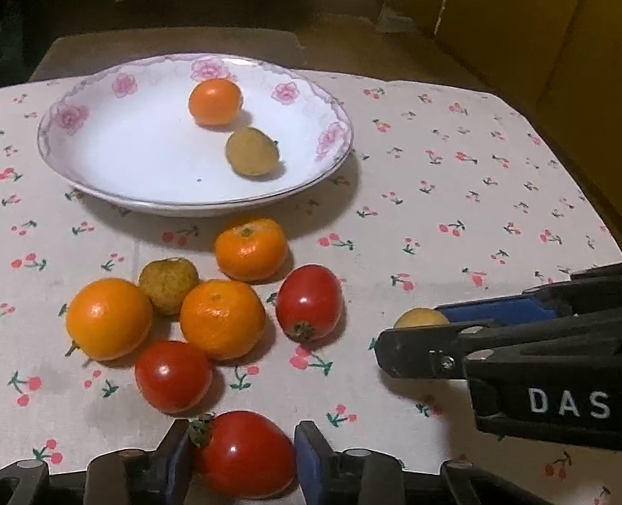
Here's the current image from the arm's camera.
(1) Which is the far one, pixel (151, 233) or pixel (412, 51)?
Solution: pixel (412, 51)
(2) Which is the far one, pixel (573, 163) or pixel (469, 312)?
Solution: pixel (573, 163)
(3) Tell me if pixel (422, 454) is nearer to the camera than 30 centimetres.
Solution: yes
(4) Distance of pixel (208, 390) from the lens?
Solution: 17.7 centimetres
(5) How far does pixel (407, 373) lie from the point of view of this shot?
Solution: 16.3 centimetres
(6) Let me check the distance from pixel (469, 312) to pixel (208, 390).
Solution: 11.0 centimetres
